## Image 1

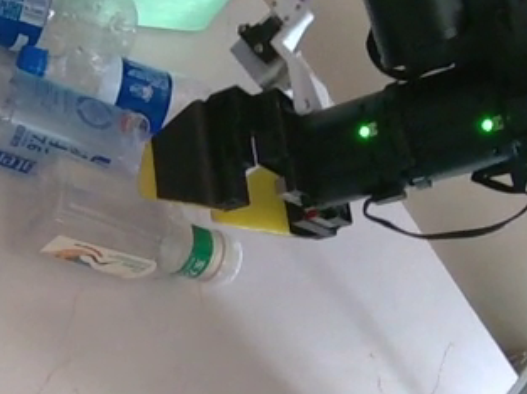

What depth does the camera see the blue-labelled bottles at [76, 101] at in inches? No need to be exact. about 17 inches
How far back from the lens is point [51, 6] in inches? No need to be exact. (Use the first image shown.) about 18 inches
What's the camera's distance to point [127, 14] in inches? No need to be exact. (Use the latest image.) about 20 inches
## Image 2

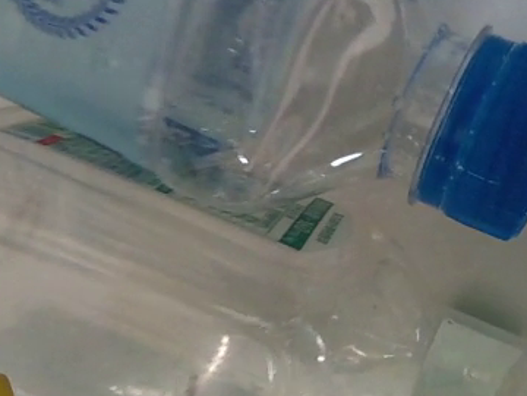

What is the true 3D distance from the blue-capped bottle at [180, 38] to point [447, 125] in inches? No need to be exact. about 2 inches
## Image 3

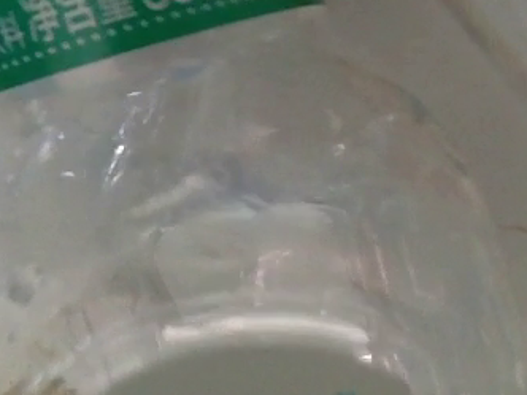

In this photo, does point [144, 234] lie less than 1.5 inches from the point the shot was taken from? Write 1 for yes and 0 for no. 0
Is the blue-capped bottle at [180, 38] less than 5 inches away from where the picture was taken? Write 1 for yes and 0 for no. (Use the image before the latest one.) 1
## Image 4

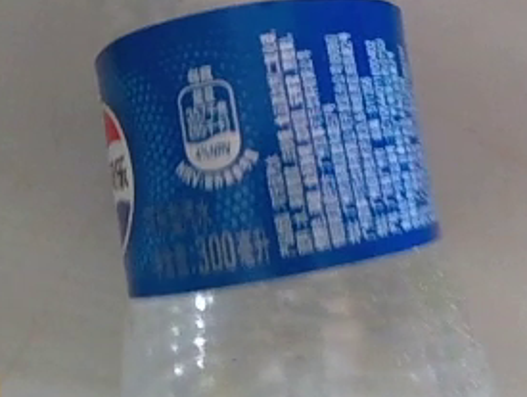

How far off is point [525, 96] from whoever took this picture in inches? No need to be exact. about 7 inches
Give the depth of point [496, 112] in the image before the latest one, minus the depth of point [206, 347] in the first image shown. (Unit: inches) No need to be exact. -15 inches
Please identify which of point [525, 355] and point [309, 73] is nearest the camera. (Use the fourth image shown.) point [309, 73]
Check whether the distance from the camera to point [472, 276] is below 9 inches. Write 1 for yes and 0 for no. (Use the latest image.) 1
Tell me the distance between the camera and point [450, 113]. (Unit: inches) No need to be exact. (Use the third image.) about 4 inches
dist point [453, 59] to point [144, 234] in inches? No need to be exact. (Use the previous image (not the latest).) about 2 inches
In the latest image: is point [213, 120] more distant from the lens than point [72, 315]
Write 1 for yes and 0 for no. 0
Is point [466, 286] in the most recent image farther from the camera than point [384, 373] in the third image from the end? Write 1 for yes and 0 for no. 1
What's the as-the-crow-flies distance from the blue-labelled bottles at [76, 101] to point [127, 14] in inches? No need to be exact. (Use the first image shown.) about 4 inches
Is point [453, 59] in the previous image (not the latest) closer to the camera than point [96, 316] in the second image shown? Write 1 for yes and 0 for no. 1
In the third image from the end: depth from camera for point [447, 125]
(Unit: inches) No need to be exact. about 4 inches
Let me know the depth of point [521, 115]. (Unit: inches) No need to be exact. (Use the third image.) about 4 inches
